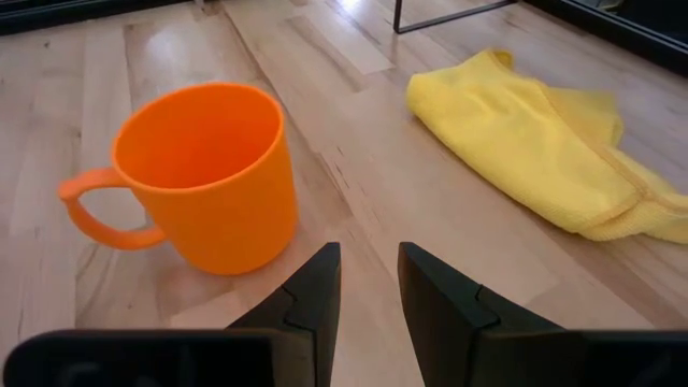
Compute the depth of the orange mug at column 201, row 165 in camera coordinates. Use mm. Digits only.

226

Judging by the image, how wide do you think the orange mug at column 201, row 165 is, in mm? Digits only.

112

